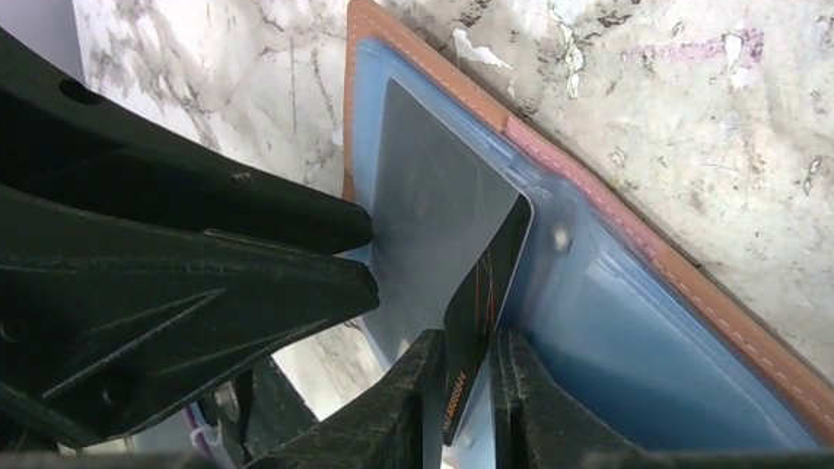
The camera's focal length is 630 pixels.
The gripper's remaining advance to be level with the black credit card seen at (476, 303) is 0.6 cm.
